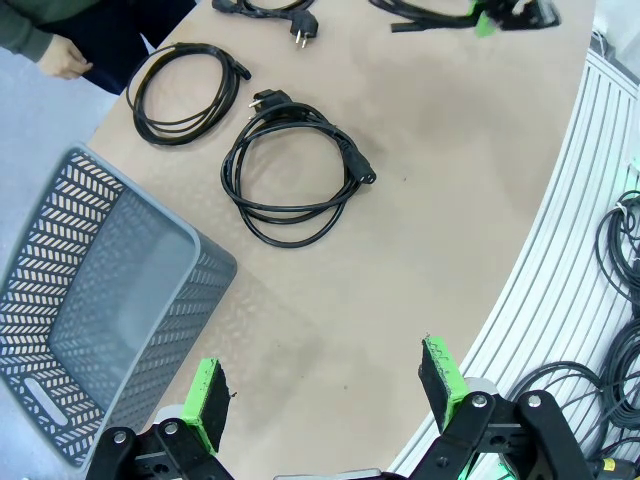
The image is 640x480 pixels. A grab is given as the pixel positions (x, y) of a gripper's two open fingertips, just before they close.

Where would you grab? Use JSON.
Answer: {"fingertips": [[298, 151], [336, 110]]}

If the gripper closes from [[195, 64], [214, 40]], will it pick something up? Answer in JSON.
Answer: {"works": true}

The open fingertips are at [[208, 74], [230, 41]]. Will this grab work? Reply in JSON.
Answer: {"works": true}

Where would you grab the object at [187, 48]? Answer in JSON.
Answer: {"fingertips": [[130, 130], [152, 111]]}

